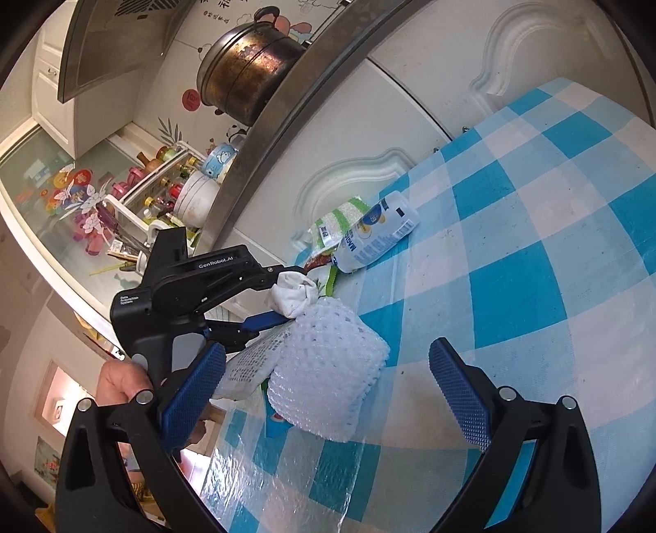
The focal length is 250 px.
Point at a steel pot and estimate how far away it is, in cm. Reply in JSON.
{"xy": [244, 67], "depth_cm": 37.1}
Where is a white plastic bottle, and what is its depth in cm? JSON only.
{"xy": [390, 219], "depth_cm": 21.7}
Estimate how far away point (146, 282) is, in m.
0.162
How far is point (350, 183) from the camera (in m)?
0.371
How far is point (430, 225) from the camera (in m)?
0.218
